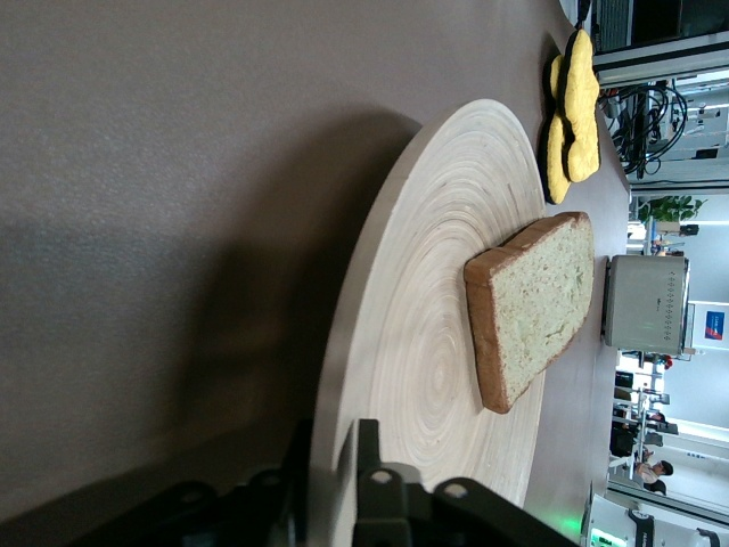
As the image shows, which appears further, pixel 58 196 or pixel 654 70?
pixel 654 70

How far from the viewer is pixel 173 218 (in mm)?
130

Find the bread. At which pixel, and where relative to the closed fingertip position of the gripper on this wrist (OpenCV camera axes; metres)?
(535, 301), offset (0.128, -0.046, 0.144)

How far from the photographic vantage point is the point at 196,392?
14.0cm

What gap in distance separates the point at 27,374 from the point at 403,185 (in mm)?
118

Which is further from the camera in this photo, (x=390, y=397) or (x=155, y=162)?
(x=390, y=397)

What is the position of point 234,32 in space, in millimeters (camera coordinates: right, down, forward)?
(-44, -80, 143)

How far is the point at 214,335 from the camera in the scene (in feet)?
0.475

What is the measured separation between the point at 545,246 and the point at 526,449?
19.0 cm

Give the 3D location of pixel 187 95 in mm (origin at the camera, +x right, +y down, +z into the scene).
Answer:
(-54, -55, 131)

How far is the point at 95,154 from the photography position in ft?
0.362

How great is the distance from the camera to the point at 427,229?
0.218m

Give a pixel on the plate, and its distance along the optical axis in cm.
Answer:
[422, 296], 22.8 cm

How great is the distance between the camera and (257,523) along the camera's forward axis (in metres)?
0.094

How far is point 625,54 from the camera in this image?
2.279 feet

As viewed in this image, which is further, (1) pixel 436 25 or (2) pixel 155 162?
(1) pixel 436 25

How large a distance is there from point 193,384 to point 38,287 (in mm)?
53

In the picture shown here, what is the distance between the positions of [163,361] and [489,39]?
0.331 meters

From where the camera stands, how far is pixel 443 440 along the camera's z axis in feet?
0.887
